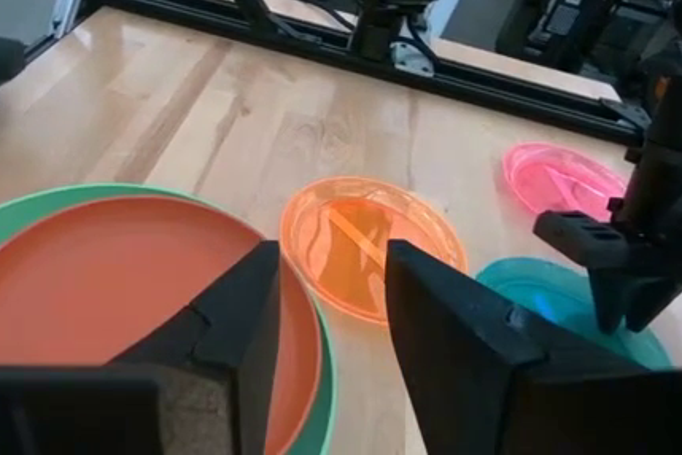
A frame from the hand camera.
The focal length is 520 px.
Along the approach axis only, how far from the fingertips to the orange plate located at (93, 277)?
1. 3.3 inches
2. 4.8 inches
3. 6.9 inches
3. 6.9 inches
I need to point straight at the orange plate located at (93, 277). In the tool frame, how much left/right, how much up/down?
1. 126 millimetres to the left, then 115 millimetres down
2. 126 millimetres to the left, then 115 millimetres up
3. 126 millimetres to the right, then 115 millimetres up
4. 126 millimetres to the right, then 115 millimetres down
1. 126 millimetres to the left, then 115 millimetres down
